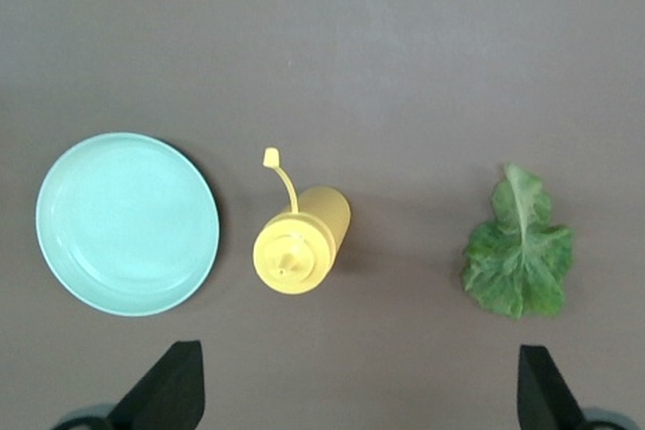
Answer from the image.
To bring the green lettuce leaf toward the yellow squeeze bottle at pixel (297, 244), should the gripper drag it rightward in the image? Answer in JSON. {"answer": "no"}
To come at the green lettuce leaf from its side facing the gripper, should you approach it from its left or right, in the camera's view? Answer in JSON. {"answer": "left"}
If I widen the canvas only on the side opposite where the yellow squeeze bottle at pixel (297, 244) lies relative to the gripper, do I extend the right or left edge? Answer in JSON. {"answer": "right"}
